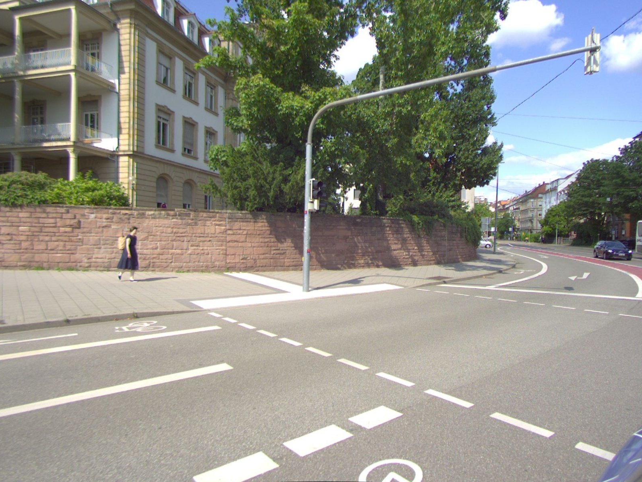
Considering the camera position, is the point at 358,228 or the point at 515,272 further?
the point at 515,272

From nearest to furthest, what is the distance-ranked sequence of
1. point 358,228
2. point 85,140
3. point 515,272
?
1. point 358,228
2. point 515,272
3. point 85,140

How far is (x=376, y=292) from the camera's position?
1199cm

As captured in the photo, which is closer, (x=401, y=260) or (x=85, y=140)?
(x=401, y=260)

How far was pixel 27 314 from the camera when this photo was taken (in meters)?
7.38

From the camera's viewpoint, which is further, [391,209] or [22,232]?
[391,209]

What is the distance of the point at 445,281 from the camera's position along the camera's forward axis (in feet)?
49.0

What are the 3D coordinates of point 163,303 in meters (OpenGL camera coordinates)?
(-3.53, -1.35, -8.99)

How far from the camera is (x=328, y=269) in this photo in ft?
56.4

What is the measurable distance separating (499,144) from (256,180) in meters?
25.9

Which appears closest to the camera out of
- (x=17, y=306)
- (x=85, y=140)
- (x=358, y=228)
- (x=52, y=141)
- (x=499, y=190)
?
(x=17, y=306)

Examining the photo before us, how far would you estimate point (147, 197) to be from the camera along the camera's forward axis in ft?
89.7

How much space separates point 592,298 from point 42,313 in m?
12.9

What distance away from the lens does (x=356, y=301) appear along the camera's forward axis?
10.0 m

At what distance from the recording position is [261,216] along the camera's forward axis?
624 inches

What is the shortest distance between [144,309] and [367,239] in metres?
11.7

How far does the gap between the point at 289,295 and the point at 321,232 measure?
21.5 feet

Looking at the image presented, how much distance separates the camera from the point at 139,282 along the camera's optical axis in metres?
12.1

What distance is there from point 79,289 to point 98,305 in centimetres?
234

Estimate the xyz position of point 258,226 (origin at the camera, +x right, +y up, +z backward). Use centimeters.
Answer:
(-248, 57, -1585)

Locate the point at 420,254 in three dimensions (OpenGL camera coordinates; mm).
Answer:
(5197, -698, -20728)

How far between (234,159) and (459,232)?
14814mm

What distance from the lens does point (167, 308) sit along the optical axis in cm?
843
